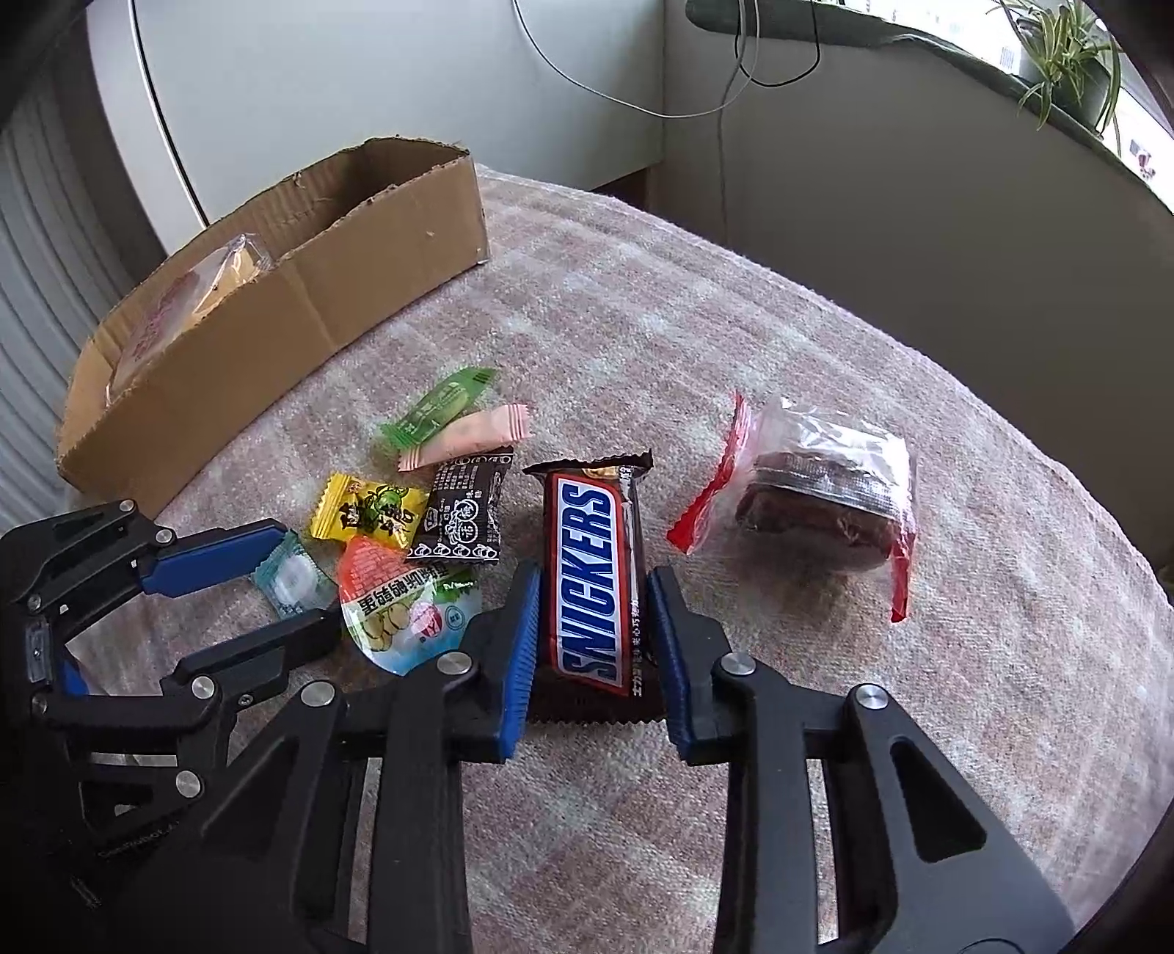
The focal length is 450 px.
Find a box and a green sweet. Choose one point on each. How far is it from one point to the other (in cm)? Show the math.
Box: pixel (373, 227), depth ≈ 16.1 cm
Green sweet: pixel (442, 405), depth ≈ 16.1 cm
Gap across the image ≈ 9.1 cm
Depth gap = 16.1 - 16.1 = 0.0 cm
Total distance = √(gap across the image² + depth gap²) = √(9.1² + 0.0²) = 9.1 cm
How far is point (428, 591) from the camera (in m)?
0.116
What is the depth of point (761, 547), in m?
0.134
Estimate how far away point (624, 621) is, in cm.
10.4
